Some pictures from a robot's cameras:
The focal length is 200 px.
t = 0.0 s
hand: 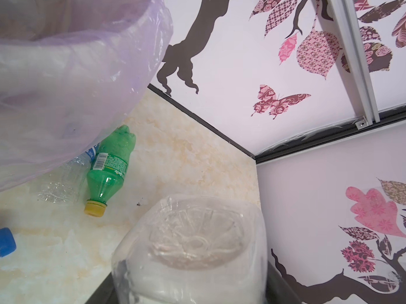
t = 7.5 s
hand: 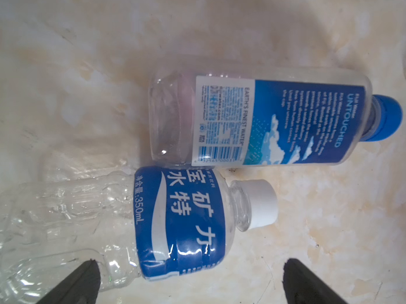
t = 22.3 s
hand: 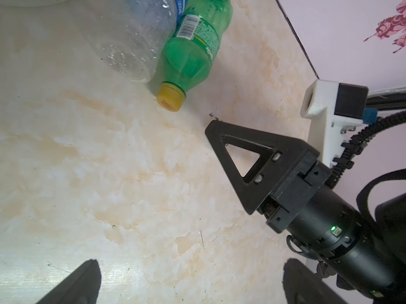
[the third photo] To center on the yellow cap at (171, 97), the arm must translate left.
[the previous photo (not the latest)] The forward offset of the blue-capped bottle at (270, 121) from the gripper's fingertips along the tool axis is 1.2 inches.
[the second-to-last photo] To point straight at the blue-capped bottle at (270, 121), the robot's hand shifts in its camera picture up.
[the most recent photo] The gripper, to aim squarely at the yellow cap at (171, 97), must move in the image up.
